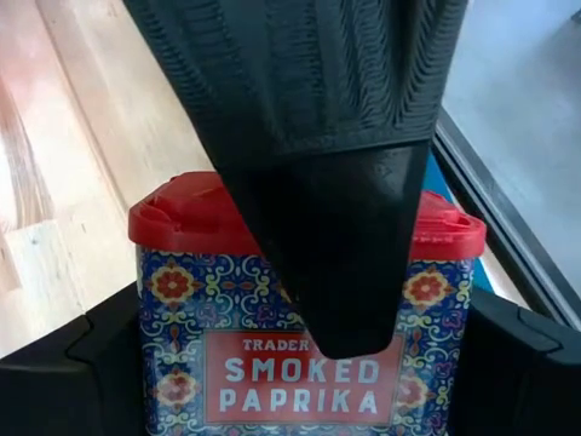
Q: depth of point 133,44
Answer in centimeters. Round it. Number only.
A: 43
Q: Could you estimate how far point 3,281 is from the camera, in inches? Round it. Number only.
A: 12
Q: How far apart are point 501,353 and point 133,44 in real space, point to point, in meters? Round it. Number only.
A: 0.47
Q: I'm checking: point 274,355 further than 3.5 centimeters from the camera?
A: yep
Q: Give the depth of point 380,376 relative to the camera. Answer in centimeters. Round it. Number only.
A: 7
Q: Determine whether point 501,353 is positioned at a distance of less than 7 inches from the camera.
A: yep
